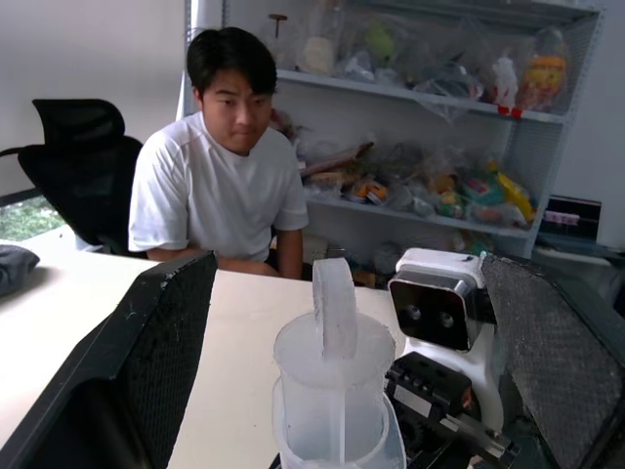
Find a person. Give the pixel, then the depth in cm.
x=219, y=186, 93.6 centimeters
What's the camera's distance to the spot at x=233, y=256? Tell me briefly.
The depth is 101.6 centimeters.
